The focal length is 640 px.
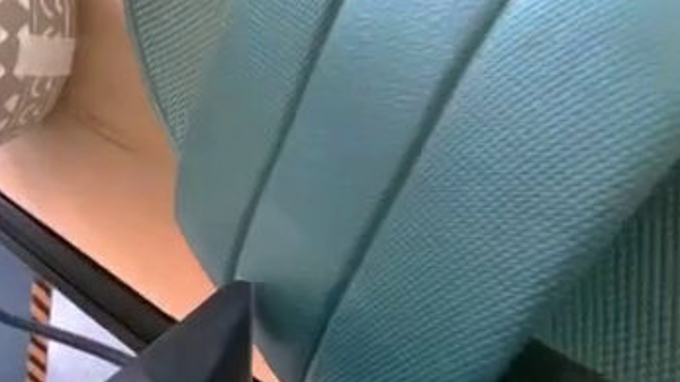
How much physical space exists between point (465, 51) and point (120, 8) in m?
0.140

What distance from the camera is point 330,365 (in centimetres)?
9.5

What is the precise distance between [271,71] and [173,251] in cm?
11.1

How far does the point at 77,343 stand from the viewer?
23.3 centimetres

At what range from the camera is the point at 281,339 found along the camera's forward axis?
4.06 inches

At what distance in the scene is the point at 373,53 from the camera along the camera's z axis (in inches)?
3.37

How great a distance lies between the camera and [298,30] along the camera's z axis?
9.4 cm

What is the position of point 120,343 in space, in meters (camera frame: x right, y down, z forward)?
(-0.078, 0.054, 0.218)

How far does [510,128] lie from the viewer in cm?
7.5

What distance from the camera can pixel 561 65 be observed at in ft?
0.235

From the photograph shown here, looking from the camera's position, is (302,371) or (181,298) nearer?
(302,371)

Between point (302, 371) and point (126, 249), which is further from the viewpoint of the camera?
point (126, 249)

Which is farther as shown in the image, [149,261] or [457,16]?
[149,261]

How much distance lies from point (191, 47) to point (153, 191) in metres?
0.075

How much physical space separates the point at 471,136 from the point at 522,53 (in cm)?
1.1

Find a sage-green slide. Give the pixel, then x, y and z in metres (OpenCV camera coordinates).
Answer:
[461, 138], at (0.014, -0.006, 0.078)

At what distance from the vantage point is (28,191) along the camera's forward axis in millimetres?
225

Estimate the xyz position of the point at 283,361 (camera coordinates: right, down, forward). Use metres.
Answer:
(-0.010, 0.028, 0.104)
